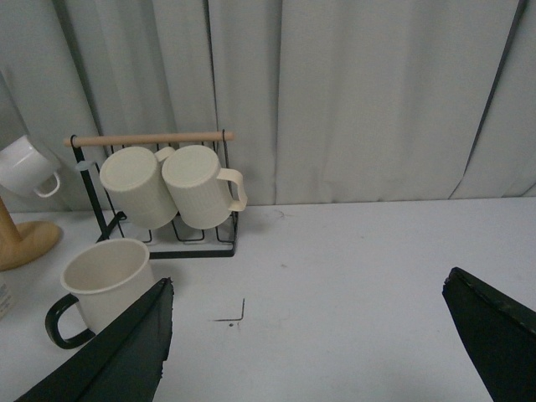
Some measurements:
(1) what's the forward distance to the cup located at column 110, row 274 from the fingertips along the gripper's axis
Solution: 24.4 cm more.
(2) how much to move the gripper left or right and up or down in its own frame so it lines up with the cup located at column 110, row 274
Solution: Move the gripper 20.9 cm left and 21.8 cm down.
